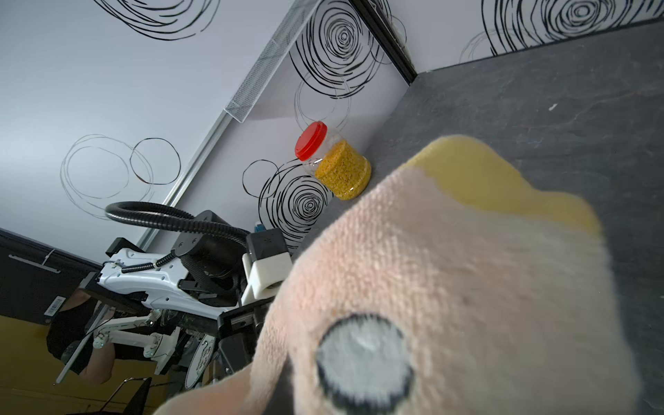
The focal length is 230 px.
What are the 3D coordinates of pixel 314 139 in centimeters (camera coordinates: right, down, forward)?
(-2.7, -15.4, 57.4)

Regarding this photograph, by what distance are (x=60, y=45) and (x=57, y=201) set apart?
1.109 feet

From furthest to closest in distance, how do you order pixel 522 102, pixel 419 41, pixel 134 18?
1. pixel 419 41
2. pixel 134 18
3. pixel 522 102

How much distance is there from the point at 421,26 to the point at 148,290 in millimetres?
865

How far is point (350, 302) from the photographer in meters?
0.058

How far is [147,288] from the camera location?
377mm

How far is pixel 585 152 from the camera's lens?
1.029ft

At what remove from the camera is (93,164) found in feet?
1.918

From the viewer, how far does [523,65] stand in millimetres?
459

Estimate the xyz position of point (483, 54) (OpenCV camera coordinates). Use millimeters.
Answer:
(394, -352, 576)

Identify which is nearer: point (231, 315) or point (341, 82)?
point (231, 315)

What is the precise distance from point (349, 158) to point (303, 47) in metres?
0.340

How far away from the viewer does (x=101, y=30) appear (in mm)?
520

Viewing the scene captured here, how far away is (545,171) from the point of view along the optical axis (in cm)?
33.8

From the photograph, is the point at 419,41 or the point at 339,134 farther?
the point at 419,41

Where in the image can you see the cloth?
(467, 288)

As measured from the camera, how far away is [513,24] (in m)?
0.486

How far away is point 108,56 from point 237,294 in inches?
24.71
